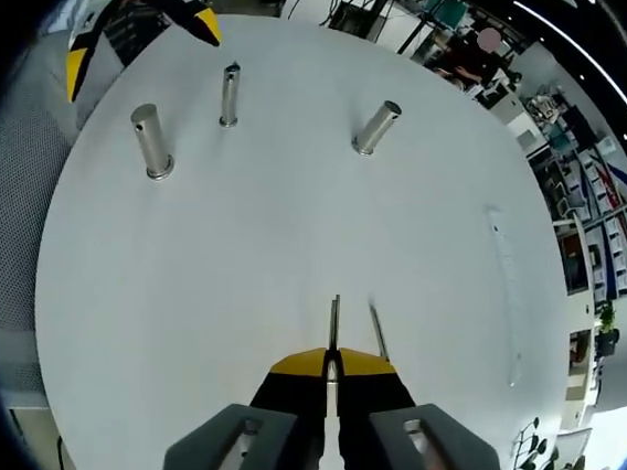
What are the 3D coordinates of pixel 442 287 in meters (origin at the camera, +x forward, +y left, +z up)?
(0.212, -0.133, -0.053)

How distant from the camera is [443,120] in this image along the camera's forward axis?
0.35 meters

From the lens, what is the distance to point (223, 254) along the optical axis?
15.9 centimetres

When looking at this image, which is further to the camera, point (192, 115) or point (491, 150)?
point (491, 150)

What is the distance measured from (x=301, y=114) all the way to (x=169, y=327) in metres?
0.24

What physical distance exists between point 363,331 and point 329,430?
8.8 cm

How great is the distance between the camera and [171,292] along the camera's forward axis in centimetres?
13.8

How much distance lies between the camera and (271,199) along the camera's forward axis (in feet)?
0.61

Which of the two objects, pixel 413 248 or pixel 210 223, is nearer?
pixel 210 223

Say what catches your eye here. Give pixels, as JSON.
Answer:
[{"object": "cotter pin", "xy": [336, 320]}]

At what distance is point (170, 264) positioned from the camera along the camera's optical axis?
14.4 cm

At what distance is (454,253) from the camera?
0.23 m

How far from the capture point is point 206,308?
0.468 ft

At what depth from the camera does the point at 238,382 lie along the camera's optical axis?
5.14 inches

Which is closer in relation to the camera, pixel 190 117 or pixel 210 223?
pixel 210 223

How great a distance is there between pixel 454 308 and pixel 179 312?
255 millimetres

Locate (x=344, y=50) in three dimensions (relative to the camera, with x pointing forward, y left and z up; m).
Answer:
(0.340, -0.056, 0.355)

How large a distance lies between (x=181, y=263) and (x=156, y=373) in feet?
0.27
